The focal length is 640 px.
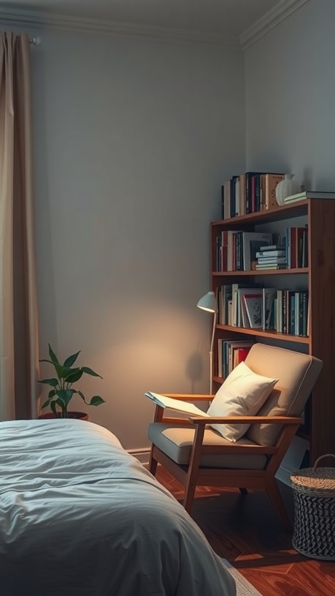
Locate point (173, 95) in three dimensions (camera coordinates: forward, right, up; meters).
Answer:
(4.37, 0.04, 1.39)

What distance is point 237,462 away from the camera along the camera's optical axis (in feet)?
10.2

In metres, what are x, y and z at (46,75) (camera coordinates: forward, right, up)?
(4.09, -0.77, 1.42)

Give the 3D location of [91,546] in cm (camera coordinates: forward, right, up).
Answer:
(171, -20, -66)

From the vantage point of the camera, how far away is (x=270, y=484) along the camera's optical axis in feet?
10.3

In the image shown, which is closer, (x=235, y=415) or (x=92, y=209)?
(x=235, y=415)

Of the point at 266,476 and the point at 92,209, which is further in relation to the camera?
the point at 92,209

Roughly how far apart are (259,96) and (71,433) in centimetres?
281

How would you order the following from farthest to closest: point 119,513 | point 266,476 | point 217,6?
point 217,6, point 266,476, point 119,513

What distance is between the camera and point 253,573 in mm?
2727

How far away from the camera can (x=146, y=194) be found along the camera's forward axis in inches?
170

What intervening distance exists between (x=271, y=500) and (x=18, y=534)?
175 centimetres

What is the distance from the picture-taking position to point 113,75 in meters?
4.22

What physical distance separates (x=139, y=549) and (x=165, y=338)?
2.67 m

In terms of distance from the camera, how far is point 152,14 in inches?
160

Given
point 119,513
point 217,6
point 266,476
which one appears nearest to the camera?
point 119,513

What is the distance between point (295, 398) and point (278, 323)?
62 centimetres

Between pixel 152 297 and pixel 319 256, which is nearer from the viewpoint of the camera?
pixel 319 256

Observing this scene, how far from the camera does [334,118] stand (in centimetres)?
350

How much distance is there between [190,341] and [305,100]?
174cm

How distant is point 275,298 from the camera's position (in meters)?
3.75

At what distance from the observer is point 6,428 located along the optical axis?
8.87 ft

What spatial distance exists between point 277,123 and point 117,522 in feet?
10.0
